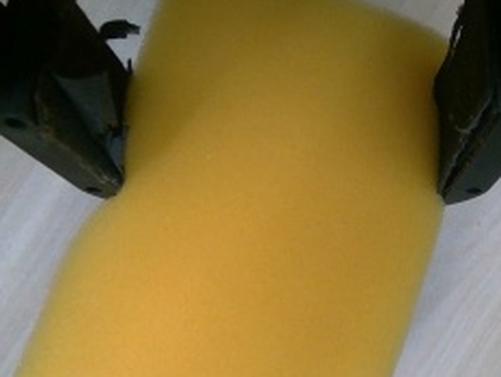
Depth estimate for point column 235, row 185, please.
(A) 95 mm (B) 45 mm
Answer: A
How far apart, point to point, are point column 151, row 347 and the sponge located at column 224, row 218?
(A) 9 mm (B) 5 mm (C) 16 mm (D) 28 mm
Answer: D
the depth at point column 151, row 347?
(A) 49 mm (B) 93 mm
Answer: B
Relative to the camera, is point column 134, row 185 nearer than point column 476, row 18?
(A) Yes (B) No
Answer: B
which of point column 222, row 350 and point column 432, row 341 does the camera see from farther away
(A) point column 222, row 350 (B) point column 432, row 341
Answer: B
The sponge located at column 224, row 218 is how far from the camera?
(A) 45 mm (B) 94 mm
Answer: B
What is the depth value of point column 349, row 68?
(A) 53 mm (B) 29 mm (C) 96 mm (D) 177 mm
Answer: C
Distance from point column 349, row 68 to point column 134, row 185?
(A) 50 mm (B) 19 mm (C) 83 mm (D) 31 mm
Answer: A
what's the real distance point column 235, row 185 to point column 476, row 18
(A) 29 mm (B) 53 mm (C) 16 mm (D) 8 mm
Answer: B
